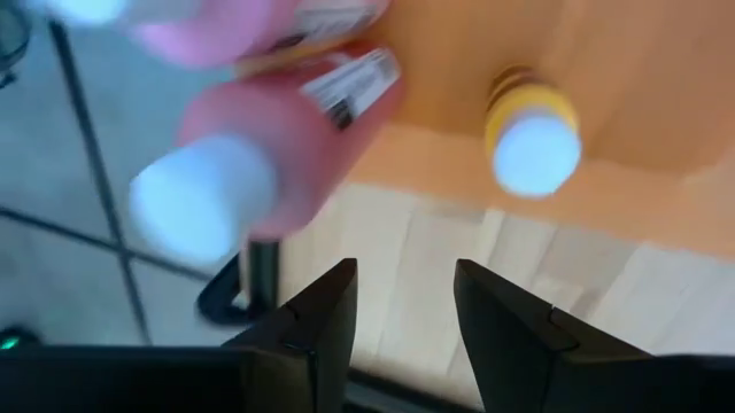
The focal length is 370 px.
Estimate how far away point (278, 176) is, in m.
0.103
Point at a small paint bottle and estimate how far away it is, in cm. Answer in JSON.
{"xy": [279, 127], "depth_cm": 10.2}
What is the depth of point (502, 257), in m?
0.260
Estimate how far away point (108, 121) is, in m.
1.369
